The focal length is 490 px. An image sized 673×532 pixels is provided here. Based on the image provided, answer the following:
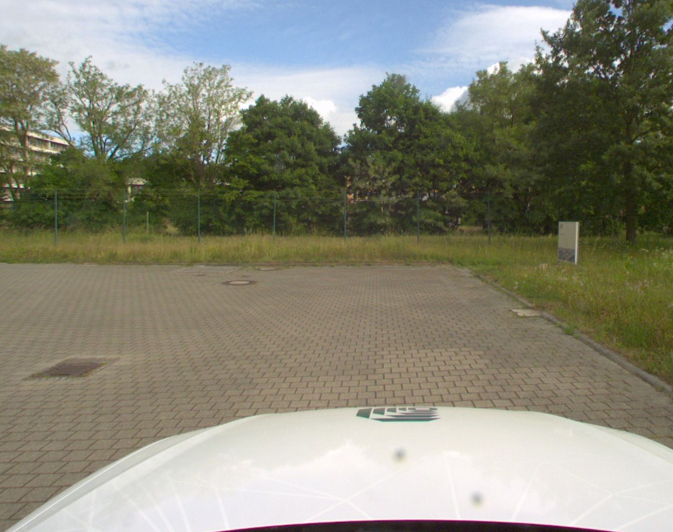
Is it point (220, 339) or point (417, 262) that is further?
point (417, 262)

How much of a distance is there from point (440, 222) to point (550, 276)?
70.3 ft

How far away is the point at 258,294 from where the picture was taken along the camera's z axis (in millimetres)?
10489

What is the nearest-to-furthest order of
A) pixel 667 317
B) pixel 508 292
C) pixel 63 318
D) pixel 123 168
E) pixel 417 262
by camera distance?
pixel 667 317, pixel 63 318, pixel 508 292, pixel 417 262, pixel 123 168

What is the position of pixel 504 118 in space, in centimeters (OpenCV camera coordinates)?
(1166, -999, 3229)

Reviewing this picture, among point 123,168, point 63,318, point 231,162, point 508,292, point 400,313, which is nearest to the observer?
point 400,313

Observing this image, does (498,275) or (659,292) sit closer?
(659,292)

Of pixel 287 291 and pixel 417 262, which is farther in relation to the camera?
pixel 417 262

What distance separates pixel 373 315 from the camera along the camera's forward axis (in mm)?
7938

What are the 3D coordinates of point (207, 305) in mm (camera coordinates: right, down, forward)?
(-2305, 678, 9476)

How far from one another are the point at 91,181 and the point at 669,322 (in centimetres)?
3678

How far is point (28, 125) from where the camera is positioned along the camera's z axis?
33810 millimetres

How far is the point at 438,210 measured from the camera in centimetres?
3503

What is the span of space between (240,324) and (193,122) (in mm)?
27444

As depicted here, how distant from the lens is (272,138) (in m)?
33.5

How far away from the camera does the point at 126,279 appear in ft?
41.8

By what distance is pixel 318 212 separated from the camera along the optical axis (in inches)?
1329

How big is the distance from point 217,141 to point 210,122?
1.60 m

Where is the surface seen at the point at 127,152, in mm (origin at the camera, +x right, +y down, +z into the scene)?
(-14536, -7986, 36180)

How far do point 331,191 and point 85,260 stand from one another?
20.2m

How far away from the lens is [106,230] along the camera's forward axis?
33.9 m

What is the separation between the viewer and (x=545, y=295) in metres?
8.15

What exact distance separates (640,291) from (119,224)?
111 feet
